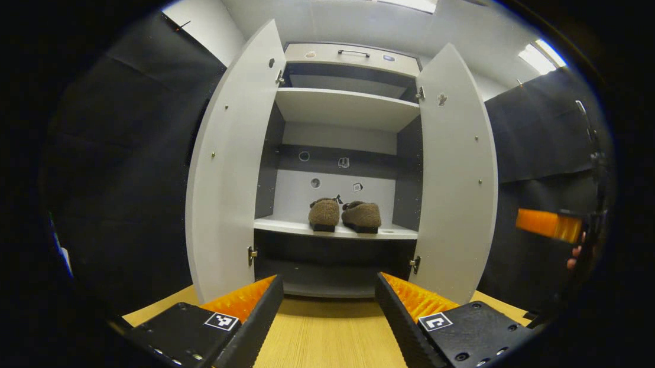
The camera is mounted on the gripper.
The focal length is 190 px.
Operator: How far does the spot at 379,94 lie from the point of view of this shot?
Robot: 74.2 cm.
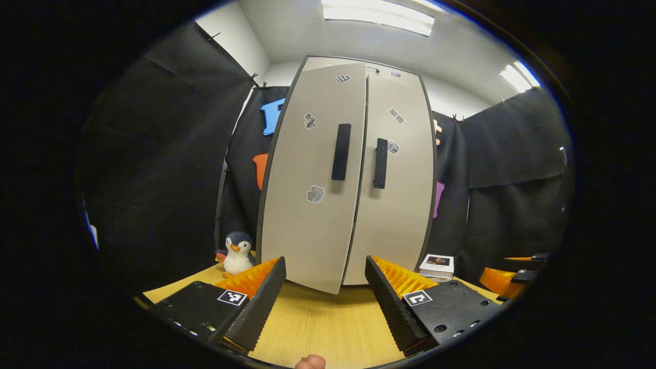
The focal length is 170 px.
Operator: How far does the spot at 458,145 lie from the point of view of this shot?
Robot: 70.7 cm.
